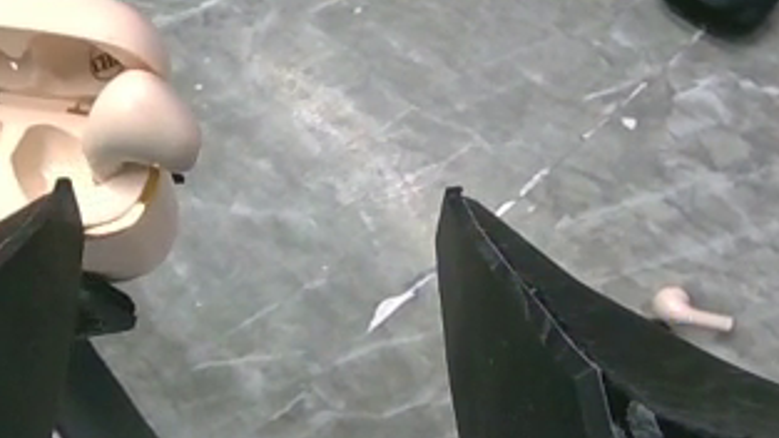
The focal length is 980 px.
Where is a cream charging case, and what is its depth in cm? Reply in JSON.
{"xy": [18, 58], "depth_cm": 16.4}
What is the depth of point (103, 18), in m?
0.154
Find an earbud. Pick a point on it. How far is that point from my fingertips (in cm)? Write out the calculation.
Where the fingertips would meet: at (254, 218), depth: about 14.9 cm
Earbud: at (140, 125), depth: about 14.8 cm
Ahead = object depth - fingertip depth = 14.8 - 14.9 = -0.1 cm
Right of the fingertips: about -1.7 cm
Down from the fingertips: about -1.4 cm
Straight-line distance = sqrt(ahead^2 + right^2 + down^2) = sqrt((-0.1)^2 + (-1.7)^2 + (-1.4)^2) = 2.2 cm
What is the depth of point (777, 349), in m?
0.400
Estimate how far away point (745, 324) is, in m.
0.406
